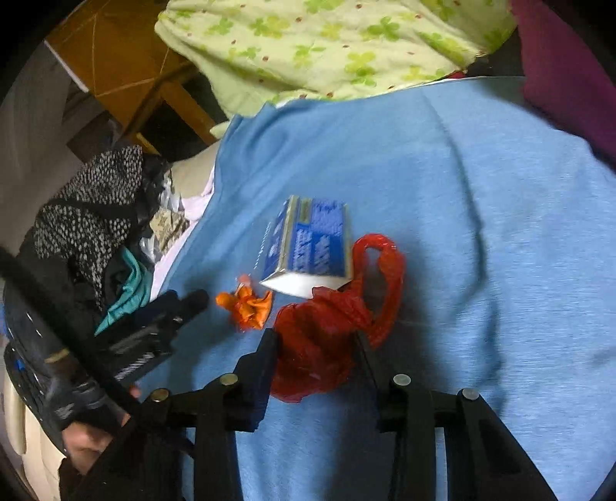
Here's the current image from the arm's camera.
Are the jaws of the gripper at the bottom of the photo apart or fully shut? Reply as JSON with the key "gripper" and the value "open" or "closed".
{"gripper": "open"}

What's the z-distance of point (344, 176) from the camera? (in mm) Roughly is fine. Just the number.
281

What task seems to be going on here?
Someone seems to be using hand-held grippers to pick up or move small items on a bed.

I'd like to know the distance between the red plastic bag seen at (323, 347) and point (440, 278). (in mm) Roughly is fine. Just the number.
96

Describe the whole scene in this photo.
A black gripper reaches over a blue sheet, with a crumpled red bag-like item between its jaws and a blue and white box and a small orange item close by. A second black gripper device and part of a hand are at the left, near a pile of clothes. A pale yellow-green cloth with a leaf or flower pattern lies at the top, and a dark purple cloth is in the top right corner.

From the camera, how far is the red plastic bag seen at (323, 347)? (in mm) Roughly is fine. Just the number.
120

